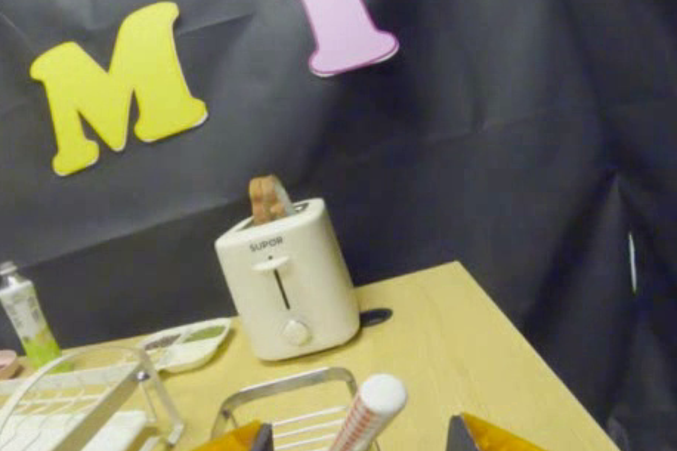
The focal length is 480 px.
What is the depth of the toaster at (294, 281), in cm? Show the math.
True span ≈ 12.8 cm
Opposite edges: (233, 303), (345, 263)
Span in pixels = √((345 − 233)² + (303 − 263)²) = 119 px
Depth = focal length × true span / span in pixels = 480 × 12.8 / 119 = 51.6 cm
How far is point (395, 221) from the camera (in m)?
0.819
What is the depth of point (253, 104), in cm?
78.2
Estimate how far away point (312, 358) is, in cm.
48.9
